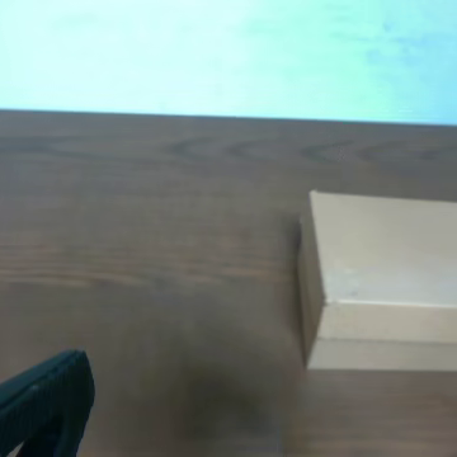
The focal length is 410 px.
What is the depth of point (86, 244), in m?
0.45
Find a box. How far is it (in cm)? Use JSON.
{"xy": [430, 293], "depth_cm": 31.3}
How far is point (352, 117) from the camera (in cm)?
71.8
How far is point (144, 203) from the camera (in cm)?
51.0
